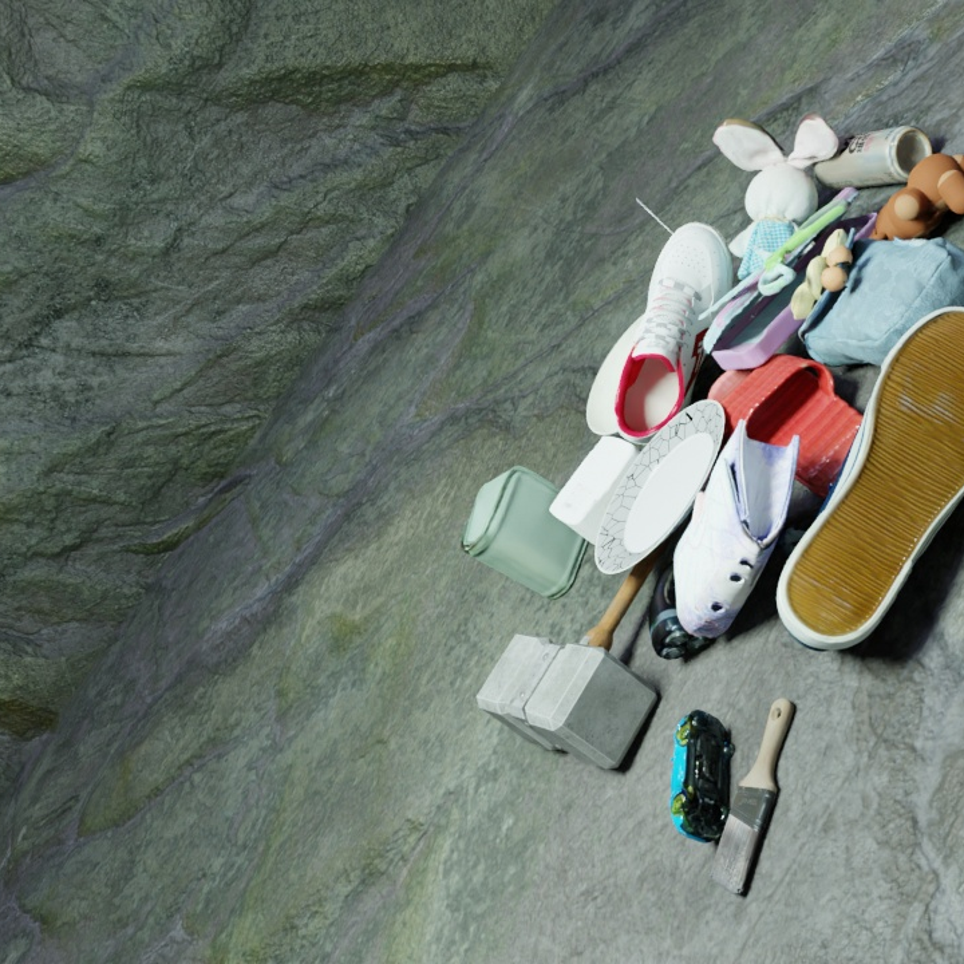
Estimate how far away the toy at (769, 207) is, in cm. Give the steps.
Edge pixels: (743, 120), (743, 279)
Real size across the view: about 16.5 cm
Size in the image = 279 - 120 = 159 px
Focal length: about 1230 px
Depth = focal length * real size / size in the image = 1230 * 16.5 / 159 = 127.6 cm
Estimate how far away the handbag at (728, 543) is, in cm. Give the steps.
Edge pixels: (792, 436), (692, 635)
Real size across the view: about 18.4 cm
Size in the image = sqrt((792 - 692)^2 + (635 - 436)^2) = 223 px
Depth = focal length * real size / size in the image = 1230 * 18.4 / 223 = 101.5 cm
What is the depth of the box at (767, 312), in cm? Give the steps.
Edge pixels: (840, 211), (722, 369)
Real size across the view: about 18.9 cm
Size in the image = sqrt((840 - 722)^2 + (369 - 211)^2) = 197 px
Depth = focal length * real size / size in the image = 1230 * 18.9 / 197 = 118.0 cm
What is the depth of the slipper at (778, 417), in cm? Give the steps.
Edge pixels: (720, 377), (845, 459)
Real size across the view: about 13.3 cm
Size in the image = sqrt((845 - 720)^2 + (459 - 377)^2) = 149 px
Depth = focal length * real size / size in the image = 1230 * 13.3 / 149 = 109.8 cm
